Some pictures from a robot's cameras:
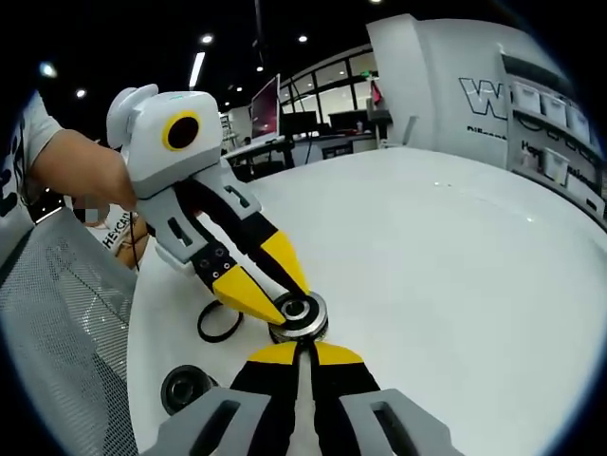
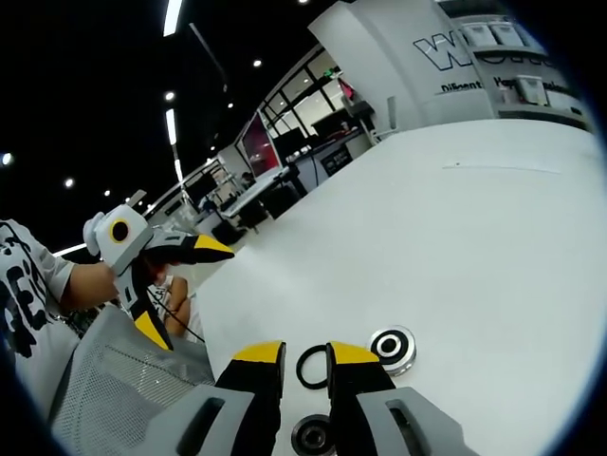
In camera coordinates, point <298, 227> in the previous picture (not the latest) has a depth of 27.5 centimeters.
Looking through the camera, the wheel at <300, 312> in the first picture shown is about 12.9 centimeters away.
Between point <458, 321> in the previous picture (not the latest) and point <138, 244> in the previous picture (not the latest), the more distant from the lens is point <138, 244> in the previous picture (not the latest).
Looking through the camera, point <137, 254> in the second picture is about 18.9 centimeters away.
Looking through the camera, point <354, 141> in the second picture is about 200.5 centimeters away.
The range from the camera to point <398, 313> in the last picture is 17.3 centimeters.
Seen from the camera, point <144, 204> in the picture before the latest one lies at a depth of 10.6 centimeters.
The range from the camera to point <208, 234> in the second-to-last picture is 12.4 centimeters.
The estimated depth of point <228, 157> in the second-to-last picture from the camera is 54.8 centimeters.
